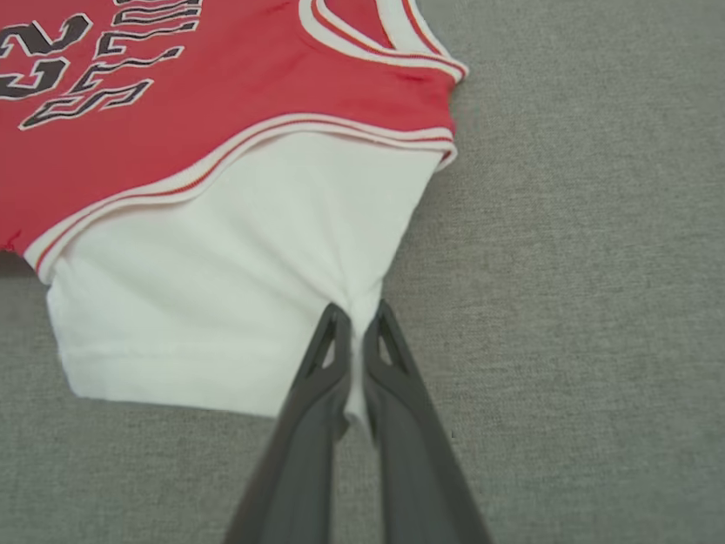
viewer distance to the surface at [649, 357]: 15.8 cm
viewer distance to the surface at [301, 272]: 14.0 cm
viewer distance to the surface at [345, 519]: 14.3 cm
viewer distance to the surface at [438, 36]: 23.4 cm
